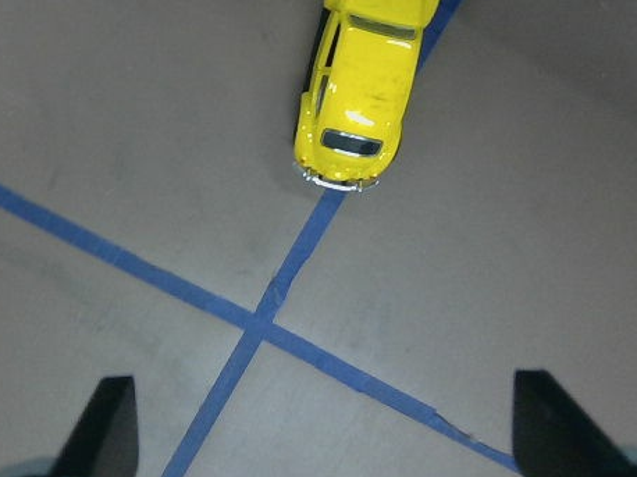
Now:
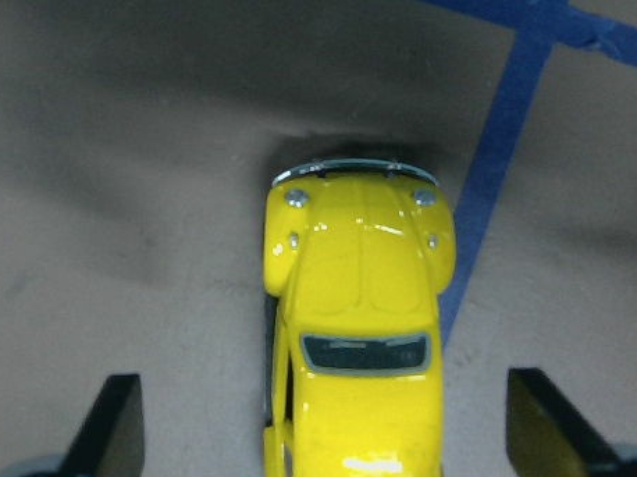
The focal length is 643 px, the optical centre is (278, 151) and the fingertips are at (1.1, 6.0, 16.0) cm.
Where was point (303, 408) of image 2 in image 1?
[344, 44]
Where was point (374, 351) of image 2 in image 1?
[387, 28]
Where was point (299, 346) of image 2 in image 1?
[347, 18]
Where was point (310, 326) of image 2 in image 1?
[354, 10]
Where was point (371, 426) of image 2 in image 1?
[377, 59]
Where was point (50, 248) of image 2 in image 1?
out of view
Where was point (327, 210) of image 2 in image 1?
out of view
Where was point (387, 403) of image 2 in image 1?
[388, 51]
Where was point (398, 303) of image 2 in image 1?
[404, 11]
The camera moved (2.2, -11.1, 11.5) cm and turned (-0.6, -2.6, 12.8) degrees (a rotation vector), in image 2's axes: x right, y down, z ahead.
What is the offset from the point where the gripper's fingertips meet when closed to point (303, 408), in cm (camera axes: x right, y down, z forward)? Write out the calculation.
Match in image 1: (344, 44)
Lens distortion: small
Corrected for the turn = (344, 44) rotated by (0.6, 2.6, -12.8) degrees = (347, 21)
Parallax in y = 21 − 408 = -387 px
Pixels from centre = 21 − 151 = -130 px
Depth = (focal length × move down − pixels from centre × move ahead) ÷ parallax = (643 × (-11.1) − (-130) × 11.5) ÷ (-387) = (-7137.3 − (-1495)) ÷ (-387) = -5642.3 ÷ (-387) = 14.6 cm
Right of the camera = (x − centre x) × depth ÷ focal length = (303 − 278) × 14.6 ÷ 643 = 0.6 cm
Down from the camera = (y − centre y) × depth ÷ focal length = (408 − 151) × 14.6 ÷ 643 = 5.8 cm
From the fingertips = (right, down, depth) − fingertips = (0.6, 5.8, 14.6) − (1.1, 6.0, 16.0) = (-0.5, -0.2, -1.4) cm
Would the fingertips close on that exact spot? yes
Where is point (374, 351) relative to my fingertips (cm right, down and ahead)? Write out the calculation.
Match in image 1: (387, 28)
Lens distortion: small
Corrected for the turn = (387, 28) rotated by (0.6, 2.6, -12.8) degrees = (386, -5)
Parallax in y = -5 − 351 = -356 px
Pixels from centre = -5 − 151 = -156 px
Depth = (focal length × move down − pixels from centre × move ahead) ÷ parallax = (643 × (-11.1) − (-156) × 11.5) ÷ (-356) = (-7137.3 − (-1794)) ÷ (-356) = -5343.3 ÷ (-356) = 15.0 cm
Right of the camera = (x − centre x) × depth ÷ focal length = (374 − 278) × 15.0 ÷ 643 = 2.2 cm
Down from the camera = (y − centre y) × depth ÷ focal length = (351 − 151) × 15.0 ÷ 643 = 4.7 cm
From the fingertips = (right, down, depth) − fingertips = (2.2, 4.7, 15.0) − (1.1, 6.0, 16.0) = (1.1, -1.3, -1.0) cm
Would the fingertips close on that exact spot? maybe
